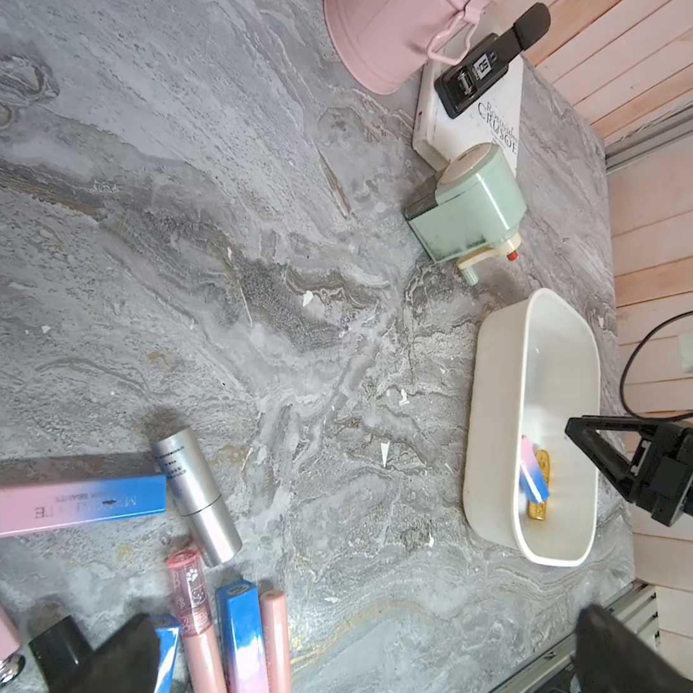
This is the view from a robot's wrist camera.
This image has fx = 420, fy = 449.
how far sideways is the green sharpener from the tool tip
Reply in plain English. Taken left-right from the claw, the green sharpener is located 3.1 inches to the right.
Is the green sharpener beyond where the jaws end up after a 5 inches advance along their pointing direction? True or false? true
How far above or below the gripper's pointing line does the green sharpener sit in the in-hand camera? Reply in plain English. Measured in the wrist cam image, the green sharpener's vertical distance from the end effector's aim line is 2.0 inches up.
